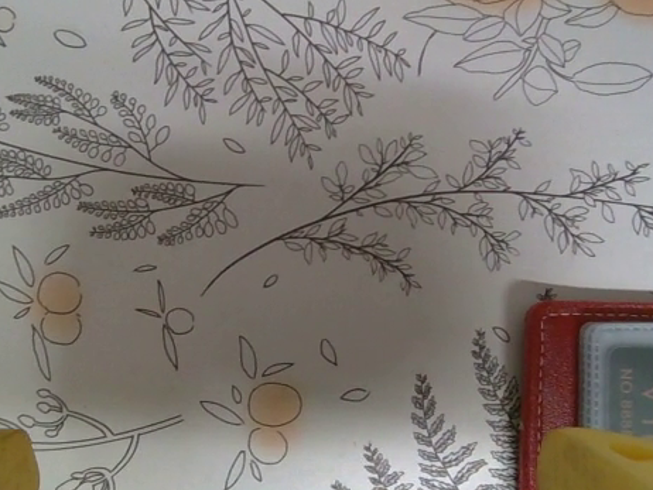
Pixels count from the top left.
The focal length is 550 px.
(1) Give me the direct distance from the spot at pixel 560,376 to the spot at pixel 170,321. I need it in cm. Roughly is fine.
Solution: 9 cm
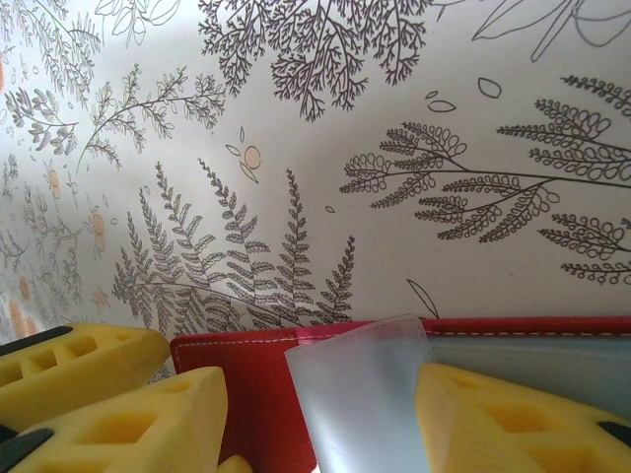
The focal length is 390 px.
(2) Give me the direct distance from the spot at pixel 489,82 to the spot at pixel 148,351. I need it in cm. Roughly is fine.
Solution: 15 cm
